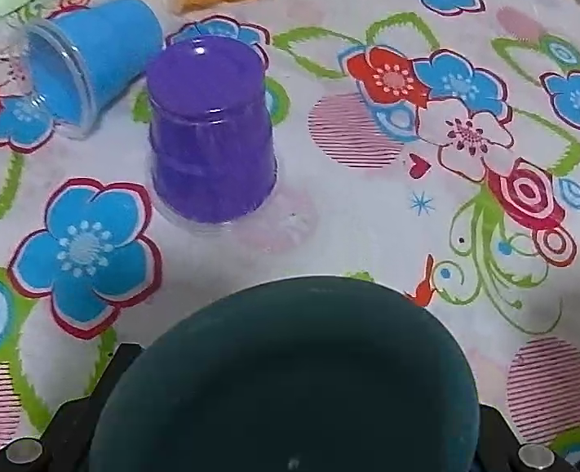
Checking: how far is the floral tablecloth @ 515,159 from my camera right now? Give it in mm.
301
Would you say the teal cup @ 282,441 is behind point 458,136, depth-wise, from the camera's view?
No
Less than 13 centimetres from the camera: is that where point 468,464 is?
Yes
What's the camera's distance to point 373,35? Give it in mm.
360
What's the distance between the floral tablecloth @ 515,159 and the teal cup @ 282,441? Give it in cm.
27.8
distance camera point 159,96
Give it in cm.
20.4
